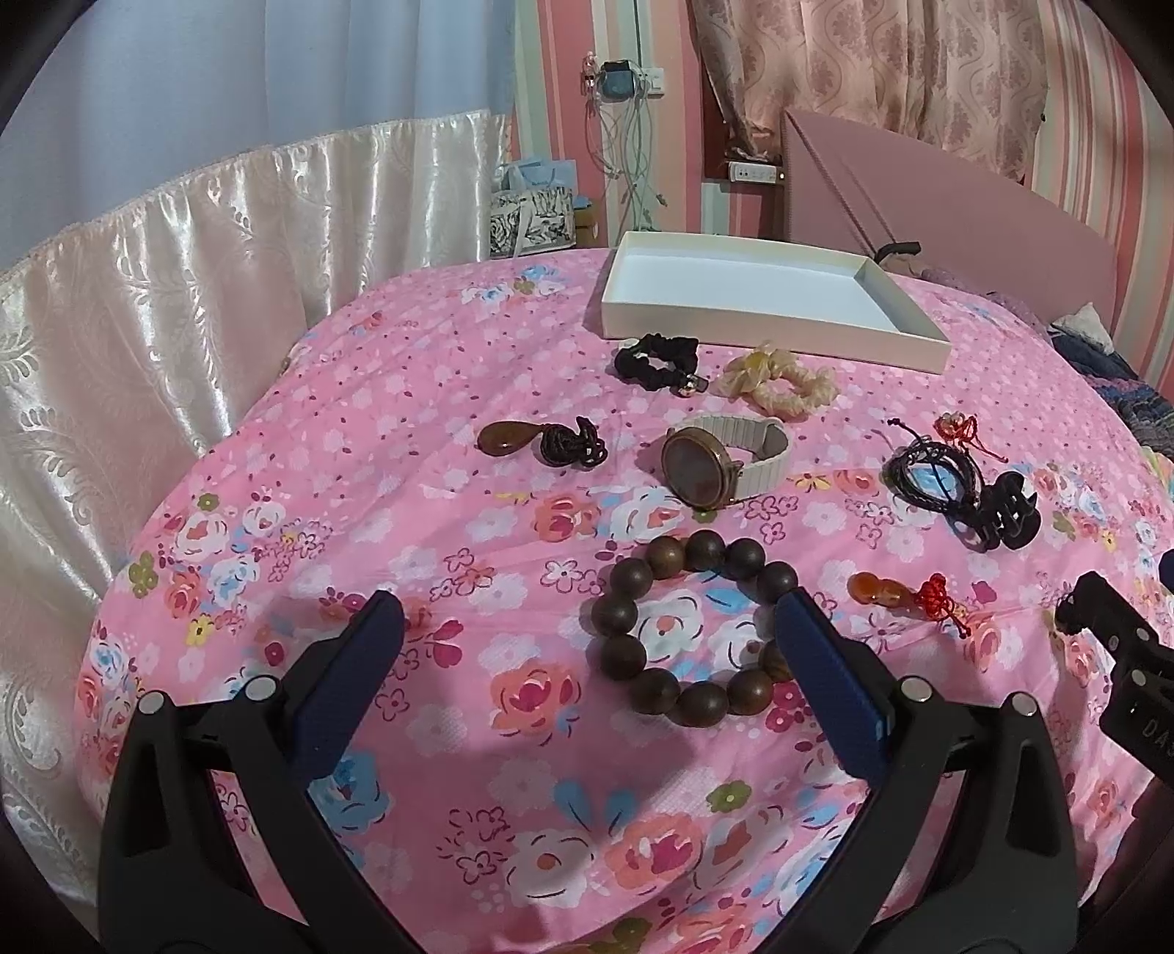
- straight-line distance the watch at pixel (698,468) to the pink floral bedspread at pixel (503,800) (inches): 7
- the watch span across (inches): 3
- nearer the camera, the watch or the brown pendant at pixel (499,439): watch
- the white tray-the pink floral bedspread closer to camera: pink floral bedspread
